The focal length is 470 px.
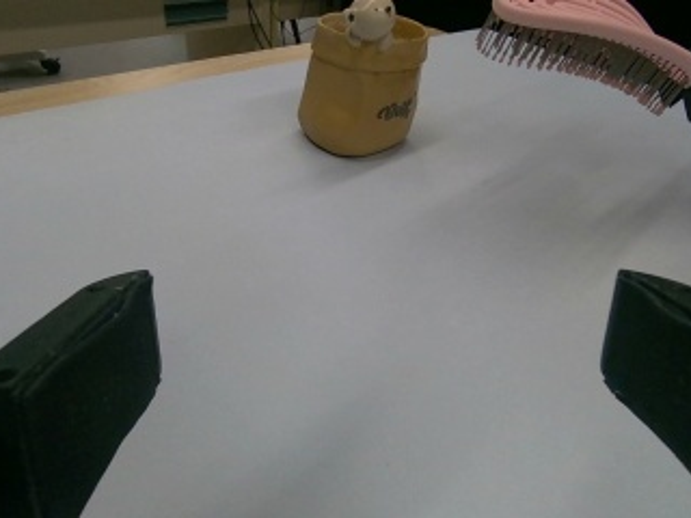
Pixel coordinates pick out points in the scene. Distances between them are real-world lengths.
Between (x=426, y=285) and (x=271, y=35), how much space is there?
162.6cm

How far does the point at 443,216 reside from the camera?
286mm

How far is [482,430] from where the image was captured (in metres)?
0.178

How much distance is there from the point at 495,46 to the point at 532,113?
0.690 ft

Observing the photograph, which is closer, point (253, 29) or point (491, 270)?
point (491, 270)

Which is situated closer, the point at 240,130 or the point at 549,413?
the point at 549,413

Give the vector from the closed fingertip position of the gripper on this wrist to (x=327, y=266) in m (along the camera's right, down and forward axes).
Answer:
(-0.015, -0.004, 0.124)

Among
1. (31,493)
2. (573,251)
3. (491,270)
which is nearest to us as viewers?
(31,493)

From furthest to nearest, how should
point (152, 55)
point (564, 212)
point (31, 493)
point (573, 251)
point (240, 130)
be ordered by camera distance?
point (152, 55)
point (240, 130)
point (564, 212)
point (573, 251)
point (31, 493)

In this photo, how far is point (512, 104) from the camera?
44.9 centimetres

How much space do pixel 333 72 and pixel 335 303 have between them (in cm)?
15.8

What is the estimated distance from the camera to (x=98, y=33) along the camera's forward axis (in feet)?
4.147

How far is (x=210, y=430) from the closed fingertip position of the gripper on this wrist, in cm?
9.0

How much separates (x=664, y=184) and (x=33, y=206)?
0.421 metres

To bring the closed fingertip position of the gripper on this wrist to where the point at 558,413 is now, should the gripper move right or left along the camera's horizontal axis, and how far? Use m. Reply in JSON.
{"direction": "right", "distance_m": 0.079}

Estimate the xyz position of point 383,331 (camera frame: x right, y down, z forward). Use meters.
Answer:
(0.017, 0.032, 0.210)

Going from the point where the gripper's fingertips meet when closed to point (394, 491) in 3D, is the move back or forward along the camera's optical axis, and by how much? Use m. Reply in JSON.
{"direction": "forward", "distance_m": 0.042}

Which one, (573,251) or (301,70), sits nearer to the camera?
(573,251)

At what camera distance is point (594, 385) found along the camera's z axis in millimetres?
202

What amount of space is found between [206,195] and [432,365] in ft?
0.531

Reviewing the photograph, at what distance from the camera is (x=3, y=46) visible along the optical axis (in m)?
1.134

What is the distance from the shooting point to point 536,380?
19.9 cm

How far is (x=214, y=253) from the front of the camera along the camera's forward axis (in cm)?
23.5

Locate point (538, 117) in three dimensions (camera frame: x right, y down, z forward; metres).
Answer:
(0.175, -0.129, 0.430)

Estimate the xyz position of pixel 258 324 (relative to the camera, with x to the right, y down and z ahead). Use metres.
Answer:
(-0.038, 0.029, 0.202)

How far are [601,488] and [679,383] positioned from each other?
4.53 inches

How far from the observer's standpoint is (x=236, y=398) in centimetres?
17.4
